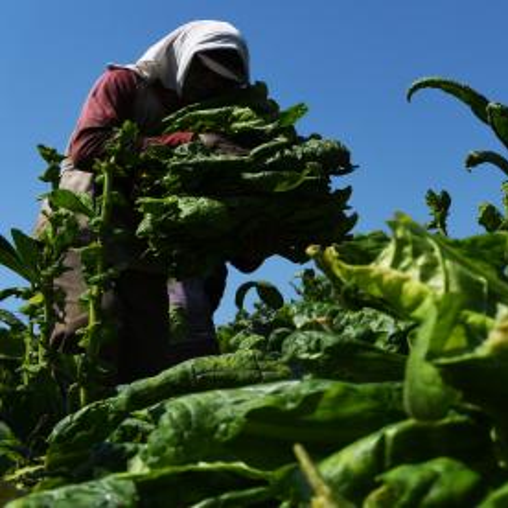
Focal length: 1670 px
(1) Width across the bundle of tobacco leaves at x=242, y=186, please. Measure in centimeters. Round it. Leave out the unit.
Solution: 62
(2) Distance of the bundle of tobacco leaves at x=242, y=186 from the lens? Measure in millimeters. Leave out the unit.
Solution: 4682
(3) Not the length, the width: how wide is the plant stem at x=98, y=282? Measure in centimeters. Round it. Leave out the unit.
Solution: 3
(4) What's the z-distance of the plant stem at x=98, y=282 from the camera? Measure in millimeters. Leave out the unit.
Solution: 4181
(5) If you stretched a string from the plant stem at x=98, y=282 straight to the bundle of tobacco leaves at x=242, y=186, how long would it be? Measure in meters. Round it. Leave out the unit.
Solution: 0.64
